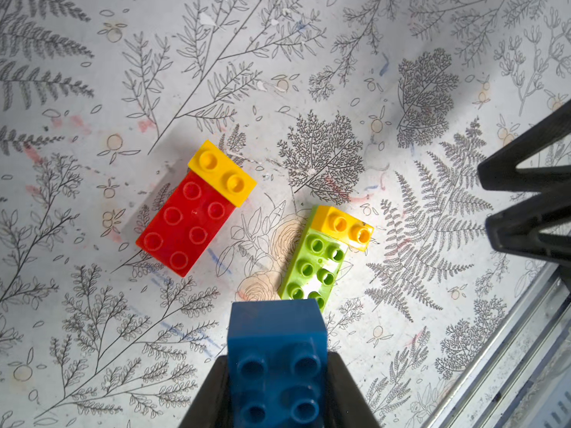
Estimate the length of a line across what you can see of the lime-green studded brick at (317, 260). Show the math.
Real size ≈ 3.3 cm
Opposite edges: (294, 251), (339, 269)
Size in the image = √((339 − 294)² + (269 − 251)²) = 48 px
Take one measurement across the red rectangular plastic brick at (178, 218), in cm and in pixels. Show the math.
Real size ≈ 3.0 cm
Opposite edges: (162, 206), (210, 241)
Size in the image = √((210 − 162)² + (241 − 206)²) = 59 px
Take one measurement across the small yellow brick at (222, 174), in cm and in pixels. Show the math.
Real size ≈ 1.5 cm
Opposite edges: (212, 186), (233, 162)
Size in the image = √((233 − 212)² + (186 − 162)²) = 32 px
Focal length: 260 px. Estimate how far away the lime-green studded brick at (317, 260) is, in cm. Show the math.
Distance from the camera = focal length × real size / size in the image = 260 × 3.3 / 48 = 17.9 cm
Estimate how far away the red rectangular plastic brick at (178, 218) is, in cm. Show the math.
Distance from the camera = focal length × real size / size in the image = 260 × 3.0 / 59 = 13.2 cm
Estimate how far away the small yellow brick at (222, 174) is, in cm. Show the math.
Distance from the camera = focal length × real size / size in the image = 260 × 1.5 / 32 = 12.2 cm
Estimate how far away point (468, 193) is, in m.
0.207
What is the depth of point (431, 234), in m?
0.202
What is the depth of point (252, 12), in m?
0.161
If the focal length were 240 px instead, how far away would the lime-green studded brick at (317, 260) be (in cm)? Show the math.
Distance from the camera = focal length × real size / size in the image = 240 × 3.3 / 48 = 16.5 cm
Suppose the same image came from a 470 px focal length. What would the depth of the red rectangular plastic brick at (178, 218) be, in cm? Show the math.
Distance from the camera = focal length × real size / size in the image = 470 × 3.0 / 59 = 23.9 cm
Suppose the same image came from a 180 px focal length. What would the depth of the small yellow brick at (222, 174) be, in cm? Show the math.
Distance from the camera = focal length × real size / size in the image = 180 × 1.5 / 32 = 8.4 cm
